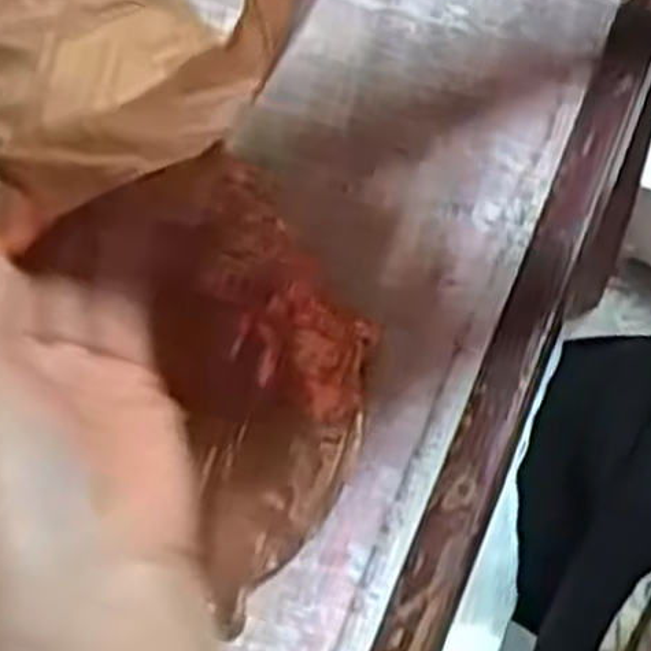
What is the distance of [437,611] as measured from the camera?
369mm

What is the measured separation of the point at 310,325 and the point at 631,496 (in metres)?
0.184

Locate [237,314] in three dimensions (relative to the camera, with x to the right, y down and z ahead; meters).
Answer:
(-0.033, -0.005, 0.425)

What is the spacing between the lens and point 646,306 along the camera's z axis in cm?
113.2

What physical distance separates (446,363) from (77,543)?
0.542 feet

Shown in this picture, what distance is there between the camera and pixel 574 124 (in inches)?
16.55

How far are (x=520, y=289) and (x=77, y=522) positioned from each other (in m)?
0.190

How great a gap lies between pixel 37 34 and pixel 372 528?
26.5 centimetres

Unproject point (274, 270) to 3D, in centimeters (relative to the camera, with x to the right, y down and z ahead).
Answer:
(-1.9, -2.2, 42.7)

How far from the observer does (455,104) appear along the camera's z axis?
0.435 meters

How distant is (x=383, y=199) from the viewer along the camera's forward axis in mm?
431

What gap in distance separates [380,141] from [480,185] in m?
0.046

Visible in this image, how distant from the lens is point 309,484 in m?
0.399

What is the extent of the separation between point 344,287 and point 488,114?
3.67 inches

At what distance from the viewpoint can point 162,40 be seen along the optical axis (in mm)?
472

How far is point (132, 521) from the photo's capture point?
0.962 ft

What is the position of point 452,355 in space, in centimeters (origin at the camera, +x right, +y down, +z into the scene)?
(4.8, 1.1, 40.2)

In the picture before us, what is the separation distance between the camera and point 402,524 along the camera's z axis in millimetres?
380
